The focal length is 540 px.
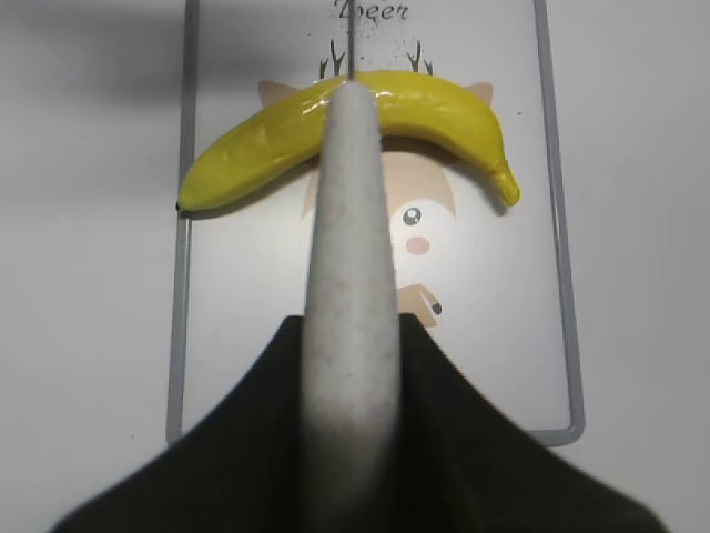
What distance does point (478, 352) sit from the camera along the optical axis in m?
0.296

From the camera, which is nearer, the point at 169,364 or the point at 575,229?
the point at 169,364

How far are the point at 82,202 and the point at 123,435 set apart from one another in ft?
0.423

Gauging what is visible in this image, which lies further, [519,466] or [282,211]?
[282,211]

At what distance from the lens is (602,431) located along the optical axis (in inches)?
11.60

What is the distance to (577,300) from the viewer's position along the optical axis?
12.03 inches

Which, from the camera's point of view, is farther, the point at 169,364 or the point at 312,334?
the point at 169,364

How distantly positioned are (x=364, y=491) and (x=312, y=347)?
0.079ft

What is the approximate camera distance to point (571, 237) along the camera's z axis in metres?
0.311

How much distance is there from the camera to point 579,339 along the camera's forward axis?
0.990 ft

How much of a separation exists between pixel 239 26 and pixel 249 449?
0.304 meters

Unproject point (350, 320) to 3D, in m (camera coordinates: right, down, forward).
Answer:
(-0.001, 0.013, 0.094)

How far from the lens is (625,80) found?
1.076ft

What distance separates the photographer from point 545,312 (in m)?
0.301

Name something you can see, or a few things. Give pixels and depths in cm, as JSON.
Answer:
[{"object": "knife handle", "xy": [353, 255], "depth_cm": 9.9}]

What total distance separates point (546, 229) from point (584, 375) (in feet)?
0.271

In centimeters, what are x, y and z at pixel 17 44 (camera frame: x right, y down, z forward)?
(-20.0, -11.8, 32.2)

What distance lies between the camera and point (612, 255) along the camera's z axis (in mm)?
311
